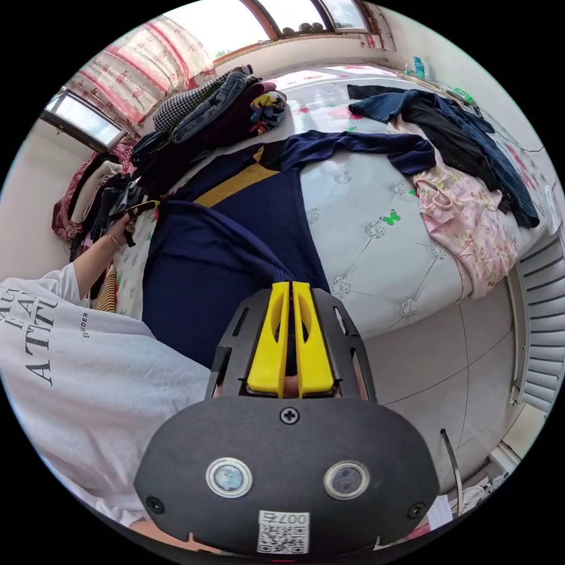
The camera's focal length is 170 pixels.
Who is nearer to the camera, the surface at (220, 318) or the surface at (352, 258)?
A. the surface at (220, 318) B. the surface at (352, 258)
B
the camera and the surface at (314, 222) more than 4.9 inches apart?
A. Yes B. No
A
How much distance separates the camera from the sweater seen at (235, 247)?
A. 5.6 inches B. 11.5 inches
B
